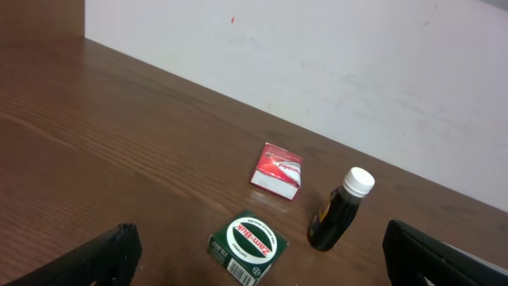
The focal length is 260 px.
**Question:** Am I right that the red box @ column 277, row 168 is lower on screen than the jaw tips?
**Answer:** No.

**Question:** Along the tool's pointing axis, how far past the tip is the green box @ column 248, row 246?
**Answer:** 11.5 centimeters along the approach axis.

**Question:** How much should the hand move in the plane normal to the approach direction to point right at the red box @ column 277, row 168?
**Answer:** It's 3.0 centimeters right and 12.6 centimeters down in the gripper's frame.

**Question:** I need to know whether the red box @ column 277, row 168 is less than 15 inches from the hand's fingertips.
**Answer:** yes

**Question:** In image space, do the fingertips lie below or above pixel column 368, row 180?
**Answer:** In the camera image, the fingertips are below pixel column 368, row 180.

